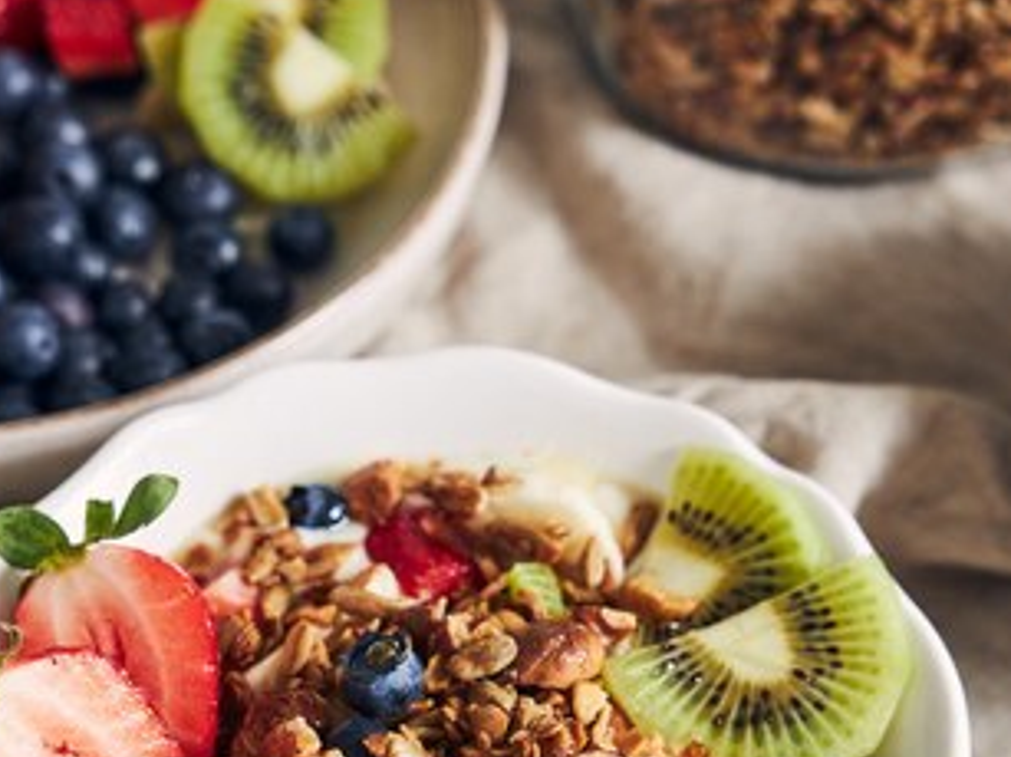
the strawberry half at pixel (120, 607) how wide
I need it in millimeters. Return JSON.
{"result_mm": 31}
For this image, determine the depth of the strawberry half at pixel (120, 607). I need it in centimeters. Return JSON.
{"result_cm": 52.0}
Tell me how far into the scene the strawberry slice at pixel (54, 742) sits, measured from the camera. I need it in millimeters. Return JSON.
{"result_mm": 510}
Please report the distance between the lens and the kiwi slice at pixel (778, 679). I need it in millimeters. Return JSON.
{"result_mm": 527}
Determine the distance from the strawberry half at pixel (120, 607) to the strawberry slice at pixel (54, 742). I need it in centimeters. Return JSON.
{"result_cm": 2.3}
